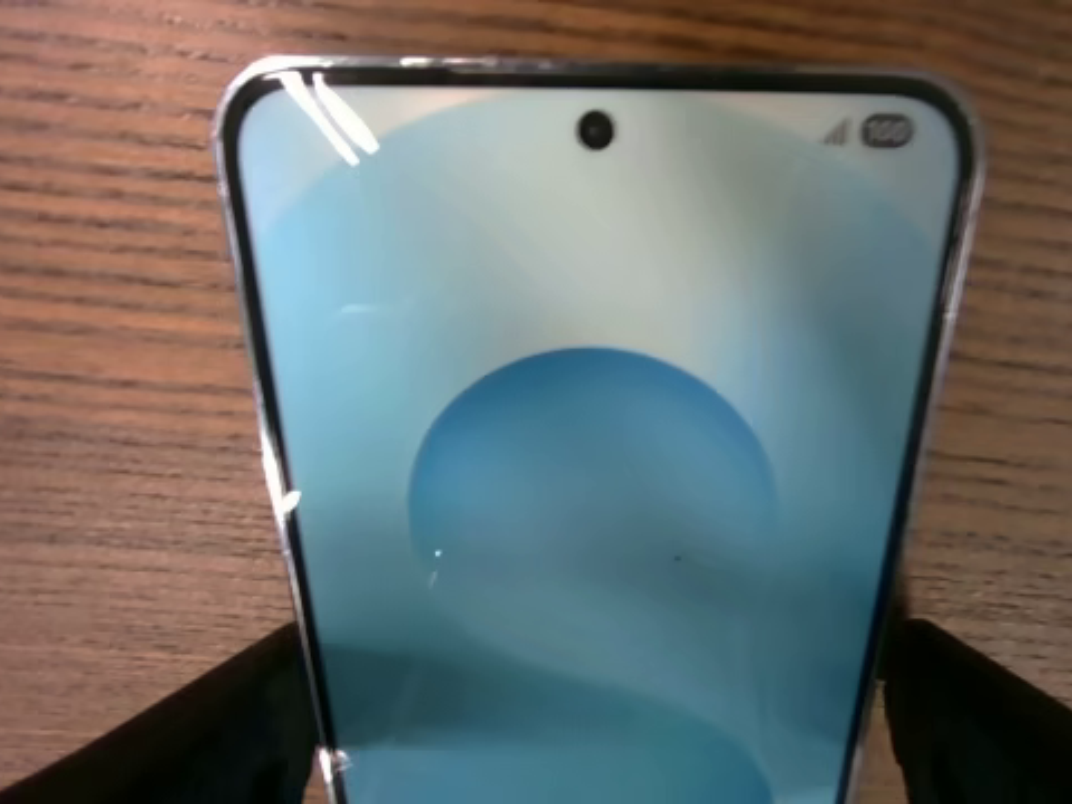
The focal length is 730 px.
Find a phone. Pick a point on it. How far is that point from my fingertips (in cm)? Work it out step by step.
Where the fingertips would meet: at (604, 659), depth ≈ 9.5 cm
Phone: at (601, 266), depth ≈ 7.3 cm
Forward = object depth − fingertip depth = 7.3 − 9.5 = -2.2 cm
Right of the fingertips ≈ 0.0 cm
Down from the fingertips ≈ -4.7 cm
Total distance = √(forward² + right² + down²) = √((-2.2)² + 0.0² + (-4.7)²) = 5.2 cm
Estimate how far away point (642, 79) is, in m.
0.070
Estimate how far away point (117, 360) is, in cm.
8.4
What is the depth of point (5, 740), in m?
0.104
